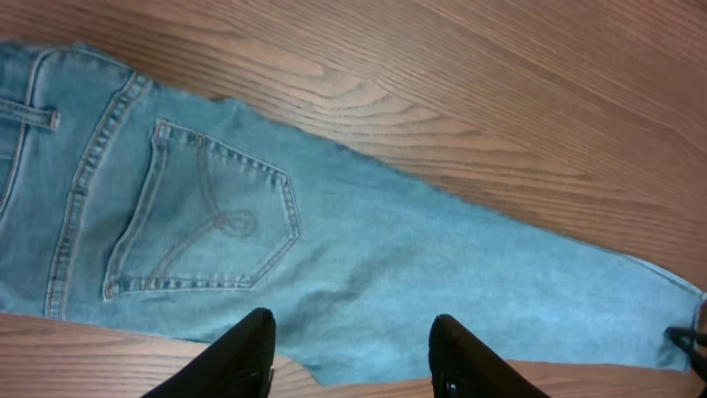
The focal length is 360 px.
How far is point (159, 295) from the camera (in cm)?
29.6
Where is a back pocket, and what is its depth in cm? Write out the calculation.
Position in the image: (212, 231)
Edge pixels: (136, 209), (280, 259)
Size in the image = √((280 − 136)² + (259 − 209)²) = 152 px
Physical size ≈ 12.4 cm
Distance from the camera = focal length × physical size ÷ size in the image = 360 × 12.4 ÷ 152 = 29.4 cm
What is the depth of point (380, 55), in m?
0.343
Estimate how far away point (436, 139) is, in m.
0.379
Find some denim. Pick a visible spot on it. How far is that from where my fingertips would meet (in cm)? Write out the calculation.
Where the fingertips would meet: at (351, 326), depth ≈ 9.5 cm
Denim: at (192, 215), depth ≈ 29.5 cm
Ahead = object depth − fingertip depth = 29.5 − 9.5 = 20.0 cm
Right of the fingertips ≈ -13.3 cm
Down from the fingertips ≈ -2.1 cm
Distance = √(ahead² + right² + down²) = √(20.0² + (-13.3)² + (-2.1)²) = 24.1 cm
